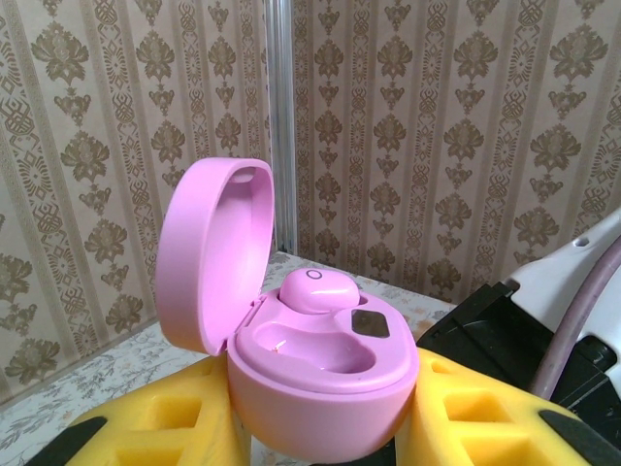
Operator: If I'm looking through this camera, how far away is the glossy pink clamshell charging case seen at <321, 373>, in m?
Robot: around 0.064 m
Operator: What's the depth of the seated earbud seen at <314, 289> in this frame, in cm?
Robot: around 9.4 cm
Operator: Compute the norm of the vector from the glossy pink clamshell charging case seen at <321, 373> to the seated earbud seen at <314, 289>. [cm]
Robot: around 3.1 cm
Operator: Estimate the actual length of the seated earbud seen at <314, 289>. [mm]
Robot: around 20 mm
